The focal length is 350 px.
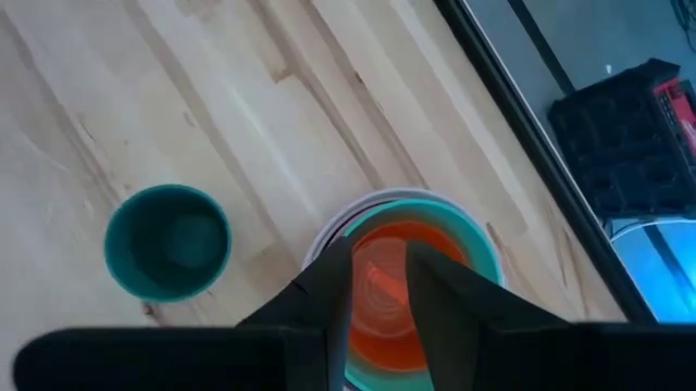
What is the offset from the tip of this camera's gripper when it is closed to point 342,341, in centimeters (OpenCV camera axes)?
(-1.1, 1.3, -3.4)

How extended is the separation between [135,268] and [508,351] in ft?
0.913

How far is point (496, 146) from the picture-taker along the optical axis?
0.432 meters

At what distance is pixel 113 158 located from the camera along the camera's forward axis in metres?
0.324

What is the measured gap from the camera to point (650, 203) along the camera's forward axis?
1222 millimetres

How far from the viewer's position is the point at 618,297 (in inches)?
17.71

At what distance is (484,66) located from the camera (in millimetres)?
426

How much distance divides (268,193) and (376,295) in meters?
0.145

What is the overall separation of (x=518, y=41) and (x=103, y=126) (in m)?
1.604

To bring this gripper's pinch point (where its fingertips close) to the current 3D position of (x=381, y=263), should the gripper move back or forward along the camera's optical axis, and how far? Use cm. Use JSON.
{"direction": "forward", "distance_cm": 20.6}

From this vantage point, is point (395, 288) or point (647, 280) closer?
point (395, 288)

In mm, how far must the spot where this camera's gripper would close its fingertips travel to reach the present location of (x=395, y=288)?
223

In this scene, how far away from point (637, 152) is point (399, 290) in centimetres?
131.0

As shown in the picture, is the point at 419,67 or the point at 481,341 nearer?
the point at 481,341

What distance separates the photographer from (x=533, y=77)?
1.476 m

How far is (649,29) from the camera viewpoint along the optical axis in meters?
1.683

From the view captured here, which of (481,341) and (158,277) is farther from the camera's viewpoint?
(158,277)

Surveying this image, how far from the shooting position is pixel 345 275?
8.1 centimetres

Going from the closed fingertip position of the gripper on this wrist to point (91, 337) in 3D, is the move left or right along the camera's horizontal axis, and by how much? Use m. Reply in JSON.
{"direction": "left", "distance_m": 0.035}

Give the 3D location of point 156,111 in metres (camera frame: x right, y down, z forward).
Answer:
(-0.180, -0.079, 0.338)

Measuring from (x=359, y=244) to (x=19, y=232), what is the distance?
0.948 ft

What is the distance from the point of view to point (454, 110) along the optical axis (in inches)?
16.62

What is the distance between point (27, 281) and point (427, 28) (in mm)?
476

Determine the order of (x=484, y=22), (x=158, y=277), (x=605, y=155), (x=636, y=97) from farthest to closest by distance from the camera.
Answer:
(x=484, y=22)
(x=605, y=155)
(x=636, y=97)
(x=158, y=277)

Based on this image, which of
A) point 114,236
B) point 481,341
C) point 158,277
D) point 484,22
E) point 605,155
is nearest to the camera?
point 481,341

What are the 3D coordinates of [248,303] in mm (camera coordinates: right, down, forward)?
(-92, 105, 339)

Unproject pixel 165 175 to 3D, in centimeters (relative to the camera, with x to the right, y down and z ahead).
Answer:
(-16.9, -1.8, 33.3)
